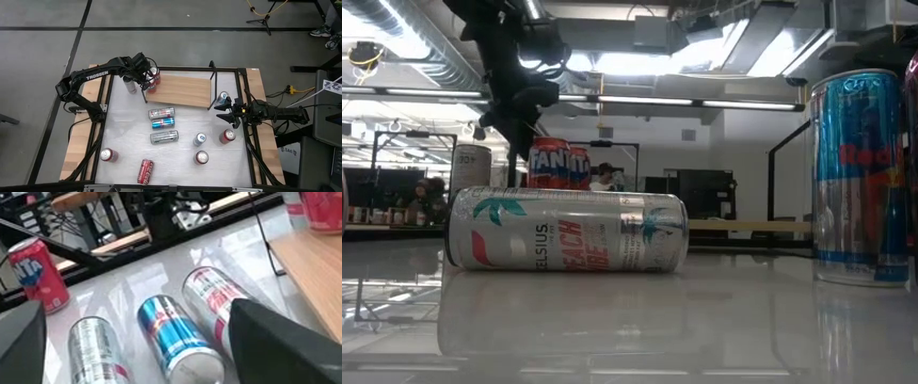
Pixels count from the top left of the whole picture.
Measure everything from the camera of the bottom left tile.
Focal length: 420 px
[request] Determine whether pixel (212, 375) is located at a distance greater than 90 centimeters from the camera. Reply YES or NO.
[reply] NO
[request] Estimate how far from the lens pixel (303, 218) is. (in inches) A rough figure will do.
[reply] Close to 20 inches.
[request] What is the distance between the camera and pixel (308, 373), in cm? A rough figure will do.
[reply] 8 centimeters, roughly.
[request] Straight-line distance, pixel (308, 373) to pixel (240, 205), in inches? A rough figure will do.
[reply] I'd say 29 inches.
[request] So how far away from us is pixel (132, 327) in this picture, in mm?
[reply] Depth: 542 millimeters.
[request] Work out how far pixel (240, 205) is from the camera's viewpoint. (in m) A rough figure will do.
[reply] Close to 0.80 meters.
